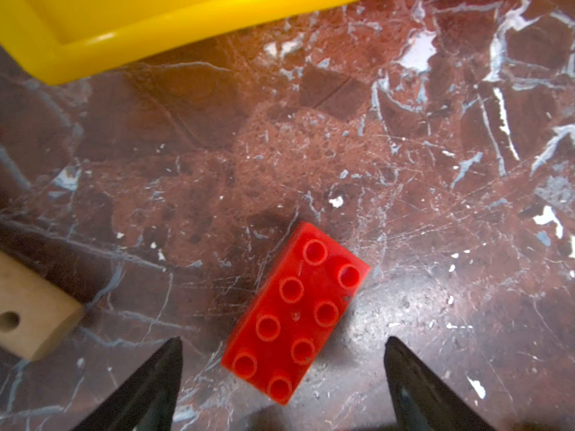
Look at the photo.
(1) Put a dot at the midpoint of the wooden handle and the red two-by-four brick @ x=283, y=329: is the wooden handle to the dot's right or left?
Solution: left
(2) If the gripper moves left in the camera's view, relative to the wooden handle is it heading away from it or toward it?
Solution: toward it
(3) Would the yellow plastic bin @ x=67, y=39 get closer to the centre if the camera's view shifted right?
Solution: no
